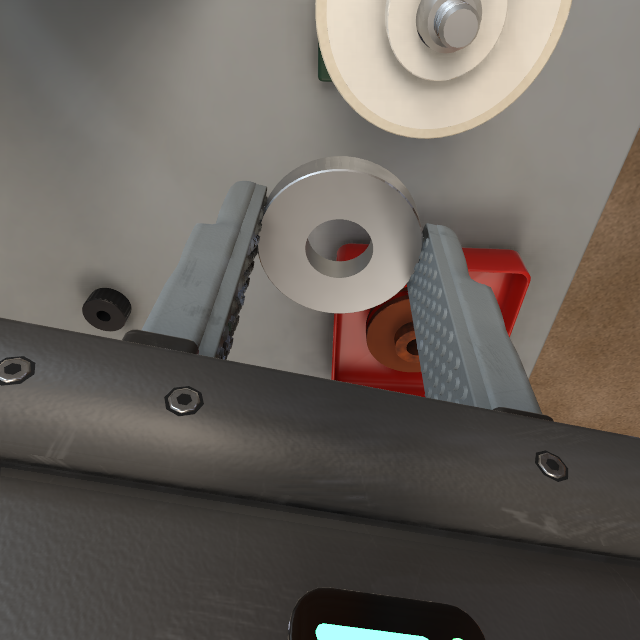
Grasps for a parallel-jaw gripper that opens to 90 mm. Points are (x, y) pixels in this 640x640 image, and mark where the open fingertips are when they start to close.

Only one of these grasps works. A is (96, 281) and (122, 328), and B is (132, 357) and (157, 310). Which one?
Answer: A

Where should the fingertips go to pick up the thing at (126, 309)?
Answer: [[77, 289], [140, 322]]

